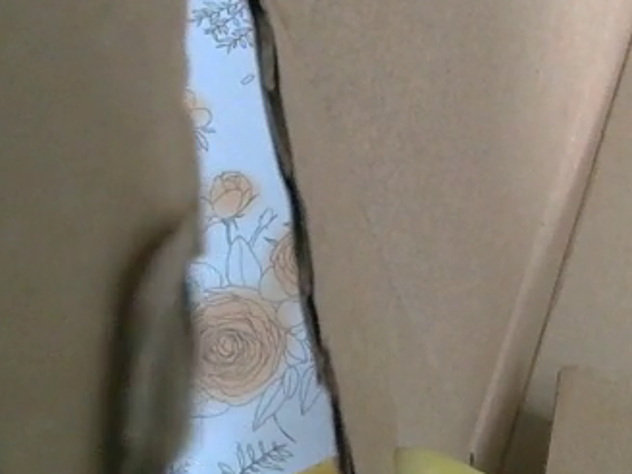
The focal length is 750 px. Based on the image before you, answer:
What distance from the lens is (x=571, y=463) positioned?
184mm

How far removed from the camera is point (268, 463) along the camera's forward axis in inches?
10.29

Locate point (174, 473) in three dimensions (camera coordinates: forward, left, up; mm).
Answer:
(262, 48, -80)

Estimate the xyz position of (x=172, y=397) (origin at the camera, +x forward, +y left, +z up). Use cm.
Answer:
(27.0, 5.0, -5.6)

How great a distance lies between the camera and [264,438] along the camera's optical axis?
0.26 metres

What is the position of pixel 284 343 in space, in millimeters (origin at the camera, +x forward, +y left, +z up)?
(273, 11, -38)

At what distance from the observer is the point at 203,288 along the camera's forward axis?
28.1 centimetres

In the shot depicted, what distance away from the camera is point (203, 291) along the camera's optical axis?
28.1 cm

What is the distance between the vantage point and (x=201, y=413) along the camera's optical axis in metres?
0.27

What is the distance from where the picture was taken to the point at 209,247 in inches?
11.25

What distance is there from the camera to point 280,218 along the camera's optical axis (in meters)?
0.29

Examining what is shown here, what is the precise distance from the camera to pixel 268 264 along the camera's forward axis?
0.28 meters
